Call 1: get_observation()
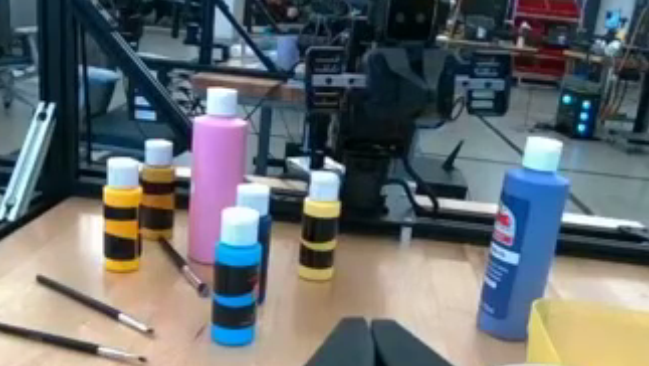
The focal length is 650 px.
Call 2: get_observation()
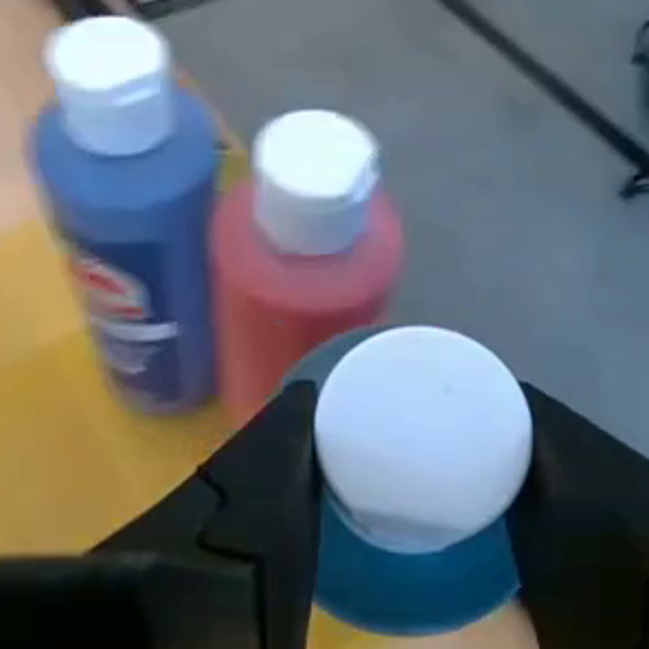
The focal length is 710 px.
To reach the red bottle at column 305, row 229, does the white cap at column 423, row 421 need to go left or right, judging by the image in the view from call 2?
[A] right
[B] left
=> B
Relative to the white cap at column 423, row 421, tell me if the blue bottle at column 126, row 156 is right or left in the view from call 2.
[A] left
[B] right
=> A
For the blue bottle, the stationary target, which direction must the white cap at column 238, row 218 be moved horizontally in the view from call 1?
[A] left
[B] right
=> B
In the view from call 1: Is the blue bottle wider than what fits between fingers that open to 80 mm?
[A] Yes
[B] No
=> B
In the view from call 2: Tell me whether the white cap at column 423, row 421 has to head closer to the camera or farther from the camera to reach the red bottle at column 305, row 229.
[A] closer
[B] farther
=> B
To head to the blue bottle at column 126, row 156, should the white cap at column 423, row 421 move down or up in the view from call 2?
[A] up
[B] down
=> A
